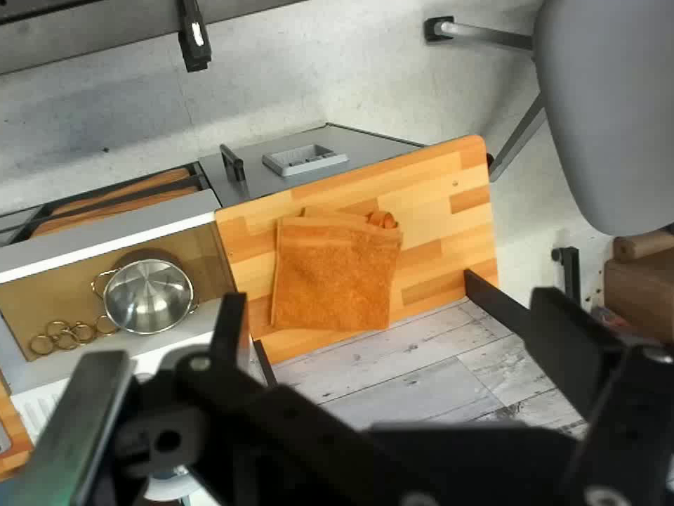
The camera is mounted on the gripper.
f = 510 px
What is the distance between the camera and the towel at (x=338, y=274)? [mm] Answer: approx. 730 millimetres
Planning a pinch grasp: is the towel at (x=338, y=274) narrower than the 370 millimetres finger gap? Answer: yes
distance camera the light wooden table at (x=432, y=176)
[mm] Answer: approx. 732 millimetres
